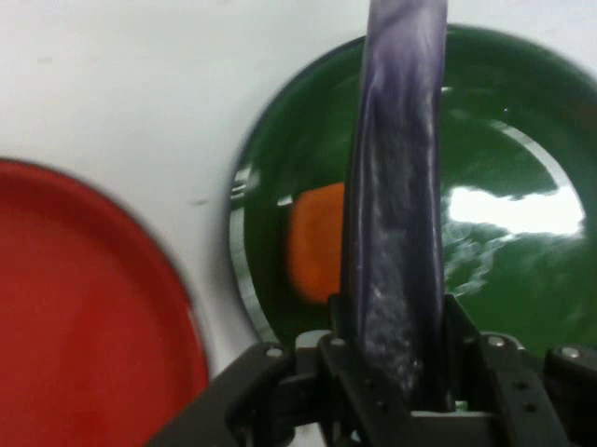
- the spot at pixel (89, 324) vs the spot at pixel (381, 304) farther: The spot at pixel (89, 324)
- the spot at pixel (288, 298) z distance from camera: 28.7 centimeters
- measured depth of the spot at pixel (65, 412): 28.5 centimeters
